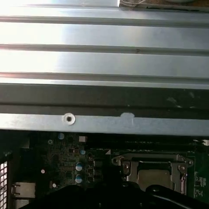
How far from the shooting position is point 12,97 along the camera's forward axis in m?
0.07

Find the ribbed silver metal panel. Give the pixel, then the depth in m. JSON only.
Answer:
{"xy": [100, 39], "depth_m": 0.244}

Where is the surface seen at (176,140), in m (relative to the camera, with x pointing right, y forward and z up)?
(0.089, 0.216, -0.045)

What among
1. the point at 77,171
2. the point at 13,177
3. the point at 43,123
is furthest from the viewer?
the point at 77,171

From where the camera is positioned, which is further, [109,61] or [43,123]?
[109,61]

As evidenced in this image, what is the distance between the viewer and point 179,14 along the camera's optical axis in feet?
0.81

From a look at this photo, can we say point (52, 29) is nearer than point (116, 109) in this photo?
No

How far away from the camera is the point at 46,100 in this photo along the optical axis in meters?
0.07

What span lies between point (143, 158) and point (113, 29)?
0.18 metres

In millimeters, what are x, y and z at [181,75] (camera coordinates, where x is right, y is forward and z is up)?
(107, 244, 40)

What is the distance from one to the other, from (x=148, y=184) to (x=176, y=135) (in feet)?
0.54

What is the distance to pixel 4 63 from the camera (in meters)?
0.24

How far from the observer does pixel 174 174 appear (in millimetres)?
211

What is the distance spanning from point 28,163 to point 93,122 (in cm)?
17.7

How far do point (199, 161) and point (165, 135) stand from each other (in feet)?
0.62

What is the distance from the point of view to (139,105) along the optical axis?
0.07 metres

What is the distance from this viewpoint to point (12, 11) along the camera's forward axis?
0.24m

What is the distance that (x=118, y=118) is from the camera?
2.70 inches
